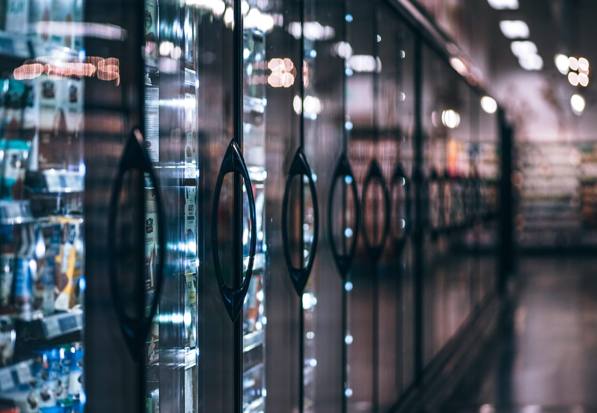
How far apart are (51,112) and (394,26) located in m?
2.93

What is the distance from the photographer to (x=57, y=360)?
3.96ft

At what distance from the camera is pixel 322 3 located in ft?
8.80

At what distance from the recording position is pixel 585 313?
774cm

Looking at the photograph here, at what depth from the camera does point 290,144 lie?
234cm

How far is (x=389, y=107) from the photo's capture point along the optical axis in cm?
367

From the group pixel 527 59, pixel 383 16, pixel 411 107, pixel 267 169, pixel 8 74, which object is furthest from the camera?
pixel 527 59

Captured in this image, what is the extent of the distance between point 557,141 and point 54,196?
16.0m

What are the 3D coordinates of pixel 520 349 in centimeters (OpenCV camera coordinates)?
(203, 130, 591)

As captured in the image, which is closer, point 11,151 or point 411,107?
point 11,151

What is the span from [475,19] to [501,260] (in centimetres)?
380

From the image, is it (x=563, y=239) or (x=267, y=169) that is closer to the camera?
(x=267, y=169)

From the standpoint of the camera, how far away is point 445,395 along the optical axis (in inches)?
175

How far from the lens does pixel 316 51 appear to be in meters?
2.64

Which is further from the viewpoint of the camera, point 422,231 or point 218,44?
point 422,231

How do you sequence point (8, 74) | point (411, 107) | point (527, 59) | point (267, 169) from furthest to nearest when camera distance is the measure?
point (527, 59) > point (411, 107) > point (267, 169) > point (8, 74)

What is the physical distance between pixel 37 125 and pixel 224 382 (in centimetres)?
97

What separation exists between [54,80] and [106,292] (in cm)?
42

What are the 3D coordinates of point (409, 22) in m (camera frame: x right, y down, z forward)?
(0.70, -1.16, 4.08)

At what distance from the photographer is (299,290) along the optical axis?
2332 millimetres

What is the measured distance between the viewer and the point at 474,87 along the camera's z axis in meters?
7.11

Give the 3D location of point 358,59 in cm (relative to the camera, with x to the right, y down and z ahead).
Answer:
(29, -71, 313)

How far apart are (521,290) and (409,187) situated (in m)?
6.43
